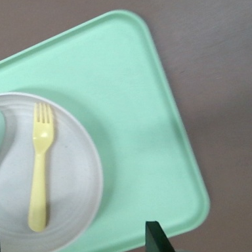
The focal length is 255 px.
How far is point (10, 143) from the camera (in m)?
0.31
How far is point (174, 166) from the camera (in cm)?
29.7
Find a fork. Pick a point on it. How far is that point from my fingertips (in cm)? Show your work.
Where the fingertips would meet: at (72, 226), depth ~ 16.4 cm
Fork: at (40, 166), depth ~ 30.3 cm
Ahead = object depth - fingertip depth = 30.3 - 16.4 = 13.9 cm
Right of the fingertips ~ -4.8 cm
Down from the fingertips ~ -2.2 cm
Straight-line distance = sqrt(ahead**2 + right**2 + down**2) = sqrt(13.9**2 + (-4.8)**2 + (-2.2)**2) = 14.9 cm
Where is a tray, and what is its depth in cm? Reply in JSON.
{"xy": [140, 106], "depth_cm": 29.0}
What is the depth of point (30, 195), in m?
0.32
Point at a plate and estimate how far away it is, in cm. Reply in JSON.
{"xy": [67, 172], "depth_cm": 30.7}
